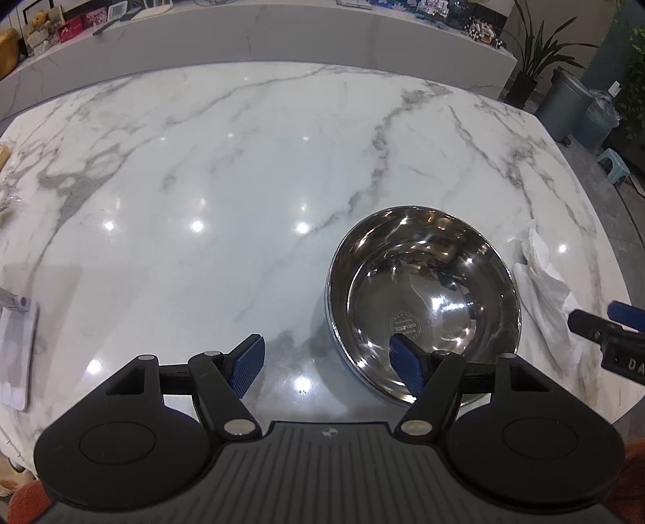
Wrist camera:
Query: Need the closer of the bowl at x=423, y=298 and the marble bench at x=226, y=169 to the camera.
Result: The nearer one is the bowl.
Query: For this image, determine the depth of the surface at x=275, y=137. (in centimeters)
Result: Around 29.2 centimeters.
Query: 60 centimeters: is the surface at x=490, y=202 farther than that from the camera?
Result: Nope.
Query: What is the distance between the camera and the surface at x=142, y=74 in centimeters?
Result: 34.7 centimeters.
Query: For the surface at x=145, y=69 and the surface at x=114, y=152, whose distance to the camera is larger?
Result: I think the surface at x=145, y=69.
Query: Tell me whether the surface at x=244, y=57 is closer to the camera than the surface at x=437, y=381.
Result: Nope.
